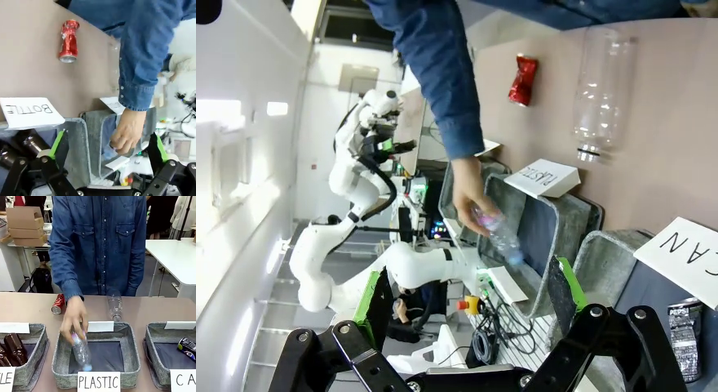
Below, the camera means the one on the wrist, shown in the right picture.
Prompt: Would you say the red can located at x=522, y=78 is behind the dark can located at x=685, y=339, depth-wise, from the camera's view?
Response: Yes.

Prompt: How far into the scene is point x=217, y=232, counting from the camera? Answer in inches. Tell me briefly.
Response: Point x=217, y=232 lies at roughly 83.1 inches from the camera.

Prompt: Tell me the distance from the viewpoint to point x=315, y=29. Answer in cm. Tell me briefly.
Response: Point x=315, y=29 is at a depth of 467.0 centimeters.

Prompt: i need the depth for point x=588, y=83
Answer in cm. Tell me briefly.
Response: Point x=588, y=83 has a depth from the camera of 51.4 centimeters.

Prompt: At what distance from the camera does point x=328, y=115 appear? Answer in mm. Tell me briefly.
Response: Point x=328, y=115 is at a depth of 5283 millimeters.

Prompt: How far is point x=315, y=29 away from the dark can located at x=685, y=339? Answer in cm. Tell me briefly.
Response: Point x=315, y=29 and the dark can located at x=685, y=339 are 642.5 centimeters apart.

